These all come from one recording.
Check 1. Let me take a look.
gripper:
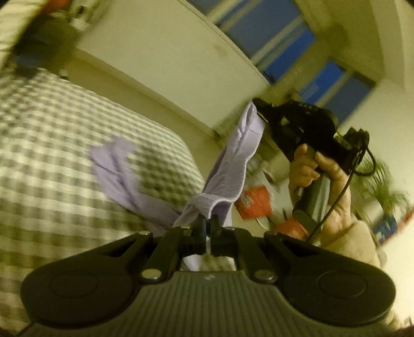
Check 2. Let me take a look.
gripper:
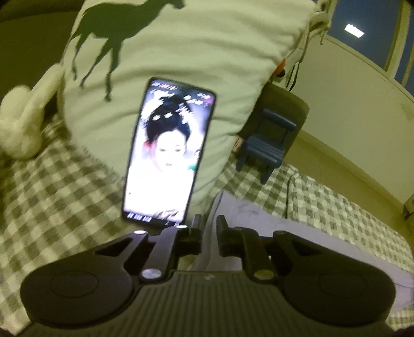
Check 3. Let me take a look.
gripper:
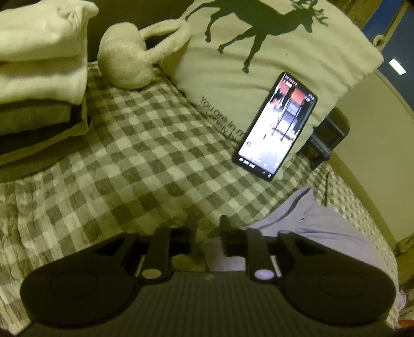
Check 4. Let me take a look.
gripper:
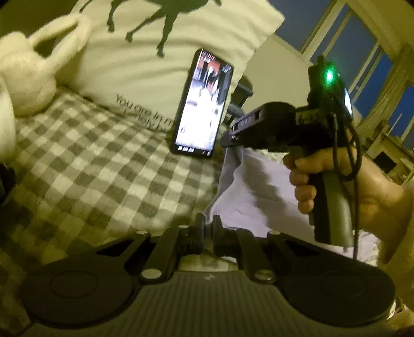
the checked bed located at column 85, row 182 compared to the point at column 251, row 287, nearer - The point at column 251, row 287
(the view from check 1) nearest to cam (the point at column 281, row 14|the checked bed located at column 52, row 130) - The checked bed located at column 52, row 130
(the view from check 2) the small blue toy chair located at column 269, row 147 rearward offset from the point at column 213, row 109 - 11.7 centimeters
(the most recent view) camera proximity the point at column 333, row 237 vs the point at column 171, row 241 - The point at column 171, row 241
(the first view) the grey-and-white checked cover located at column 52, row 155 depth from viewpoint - 21.1 centimeters
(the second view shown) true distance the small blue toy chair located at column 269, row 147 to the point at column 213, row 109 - 15.2 centimeters
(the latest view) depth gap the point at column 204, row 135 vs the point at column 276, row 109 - 10.4 centimeters
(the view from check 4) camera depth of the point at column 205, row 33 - 21.9 centimeters
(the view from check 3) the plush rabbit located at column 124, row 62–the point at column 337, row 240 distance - 41.6 centimeters
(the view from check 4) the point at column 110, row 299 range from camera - 4.3 centimeters
